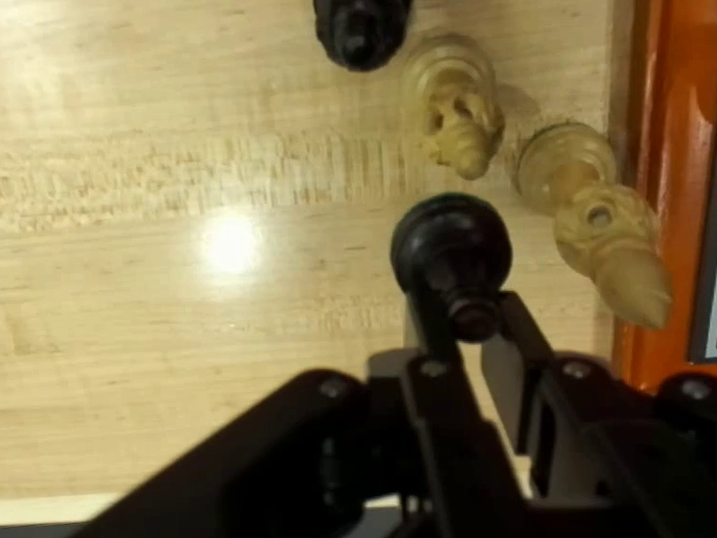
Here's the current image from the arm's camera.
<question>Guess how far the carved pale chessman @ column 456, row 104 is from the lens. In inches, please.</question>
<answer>Approximately 6.6 inches</answer>
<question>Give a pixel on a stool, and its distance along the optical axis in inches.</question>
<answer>No stool in view</answer>
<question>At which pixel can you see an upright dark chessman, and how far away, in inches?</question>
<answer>column 363, row 5, 5.8 inches</answer>
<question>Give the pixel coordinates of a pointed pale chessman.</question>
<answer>column 611, row 231</answer>
